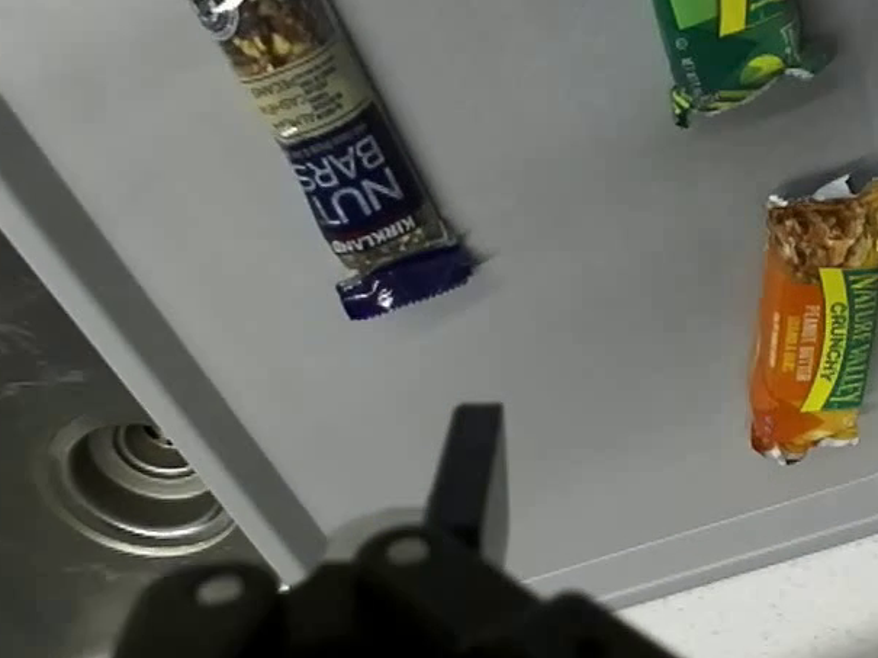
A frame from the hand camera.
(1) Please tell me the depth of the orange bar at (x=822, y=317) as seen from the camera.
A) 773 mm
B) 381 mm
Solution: B) 381 mm
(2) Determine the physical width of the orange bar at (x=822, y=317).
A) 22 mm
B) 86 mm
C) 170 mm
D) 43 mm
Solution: D) 43 mm
